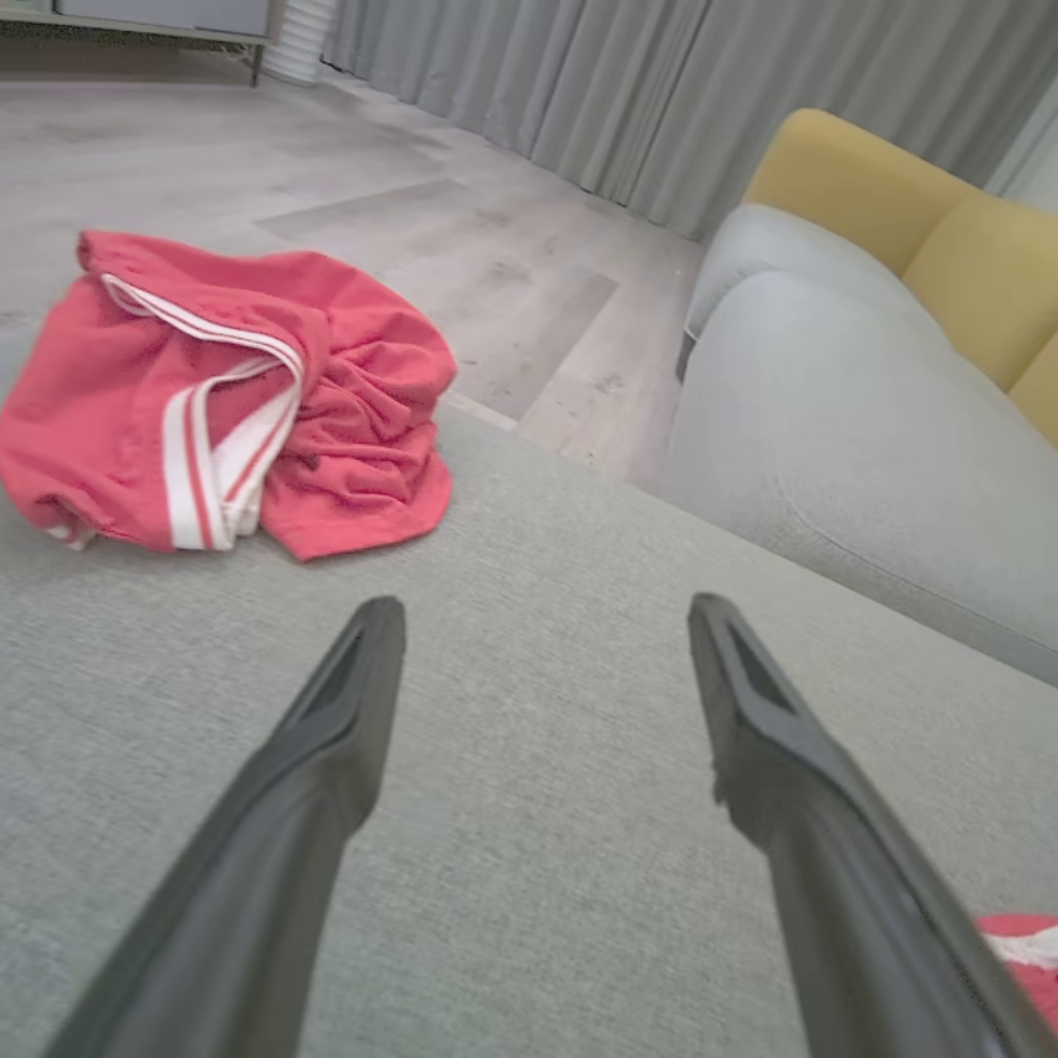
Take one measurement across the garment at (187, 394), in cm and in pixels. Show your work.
Actual size: about 16.3 cm
Edges: (15, 384), (432, 409)
Size in pixels = sqrt((432 - 15)^2 + (409 - 384)^2) = 418 px
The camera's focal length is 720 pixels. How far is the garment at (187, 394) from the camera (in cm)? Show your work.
Depth = focal length * actual size / size in pixels = 720 * 16.3 / 418 = 28.1 cm
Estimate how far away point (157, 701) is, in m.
0.209
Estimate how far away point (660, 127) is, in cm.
325.5
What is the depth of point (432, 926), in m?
0.188
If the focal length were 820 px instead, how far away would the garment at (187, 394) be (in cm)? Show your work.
Depth = focal length * actual size / size in pixels = 820 * 16.3 / 418 = 32.0 cm
